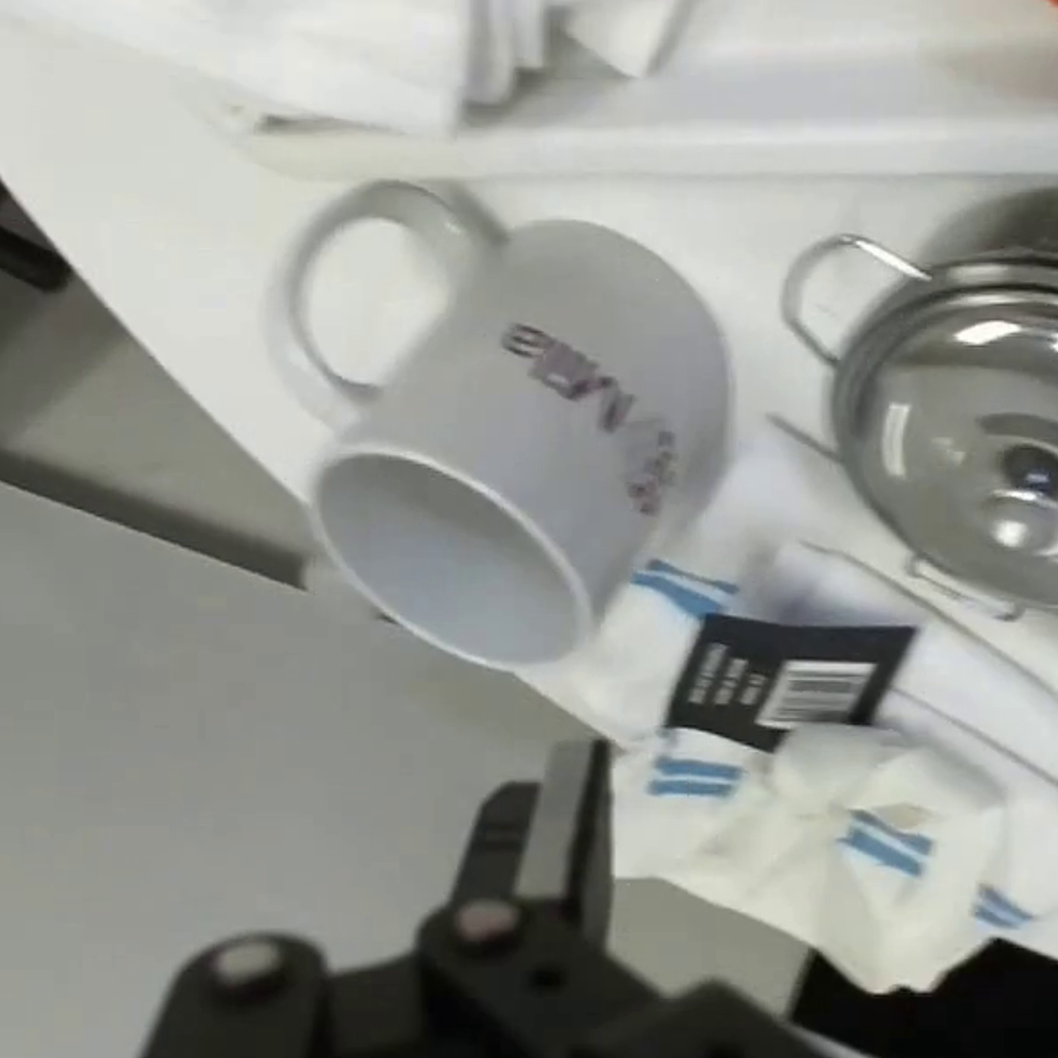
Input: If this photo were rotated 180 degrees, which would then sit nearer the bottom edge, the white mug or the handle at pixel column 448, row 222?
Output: the handle
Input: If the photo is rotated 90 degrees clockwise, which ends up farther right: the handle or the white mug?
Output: the handle
